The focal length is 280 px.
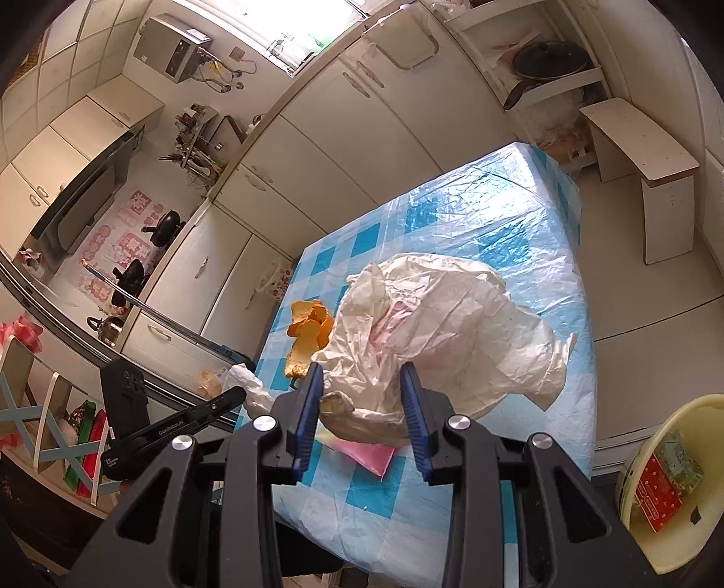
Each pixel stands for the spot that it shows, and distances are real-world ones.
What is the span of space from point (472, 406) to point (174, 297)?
55.62 inches

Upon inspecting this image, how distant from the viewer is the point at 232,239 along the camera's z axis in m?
1.469

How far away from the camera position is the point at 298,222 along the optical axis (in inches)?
57.63

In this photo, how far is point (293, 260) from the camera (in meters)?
1.743

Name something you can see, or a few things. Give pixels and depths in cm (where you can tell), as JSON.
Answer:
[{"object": "cream basin", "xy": [670, 471]}, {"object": "crumpled white plastic bag", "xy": [448, 335], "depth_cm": 11.6}, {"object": "peels", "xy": [308, 335], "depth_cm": 37.0}, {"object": "white bench", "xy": [643, 168]}]

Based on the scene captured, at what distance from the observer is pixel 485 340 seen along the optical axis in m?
0.117

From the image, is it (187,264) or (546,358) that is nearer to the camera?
(546,358)

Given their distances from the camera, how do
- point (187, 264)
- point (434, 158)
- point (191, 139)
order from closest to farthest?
point (434, 158) < point (187, 264) < point (191, 139)

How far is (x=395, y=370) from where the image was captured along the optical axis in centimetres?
11.8

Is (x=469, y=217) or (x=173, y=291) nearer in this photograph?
(x=469, y=217)

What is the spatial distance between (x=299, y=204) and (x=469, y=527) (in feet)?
4.828

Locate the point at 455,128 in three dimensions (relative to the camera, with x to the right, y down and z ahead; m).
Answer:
(0.351, -0.657, 0.854)

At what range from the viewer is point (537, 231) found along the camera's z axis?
22.0 cm

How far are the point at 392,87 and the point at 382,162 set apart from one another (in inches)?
13.70

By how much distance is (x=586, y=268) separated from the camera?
528mm

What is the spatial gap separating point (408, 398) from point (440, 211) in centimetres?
31.0

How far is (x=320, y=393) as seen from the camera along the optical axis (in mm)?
104

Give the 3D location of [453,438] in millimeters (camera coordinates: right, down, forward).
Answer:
(26, 39, 70)
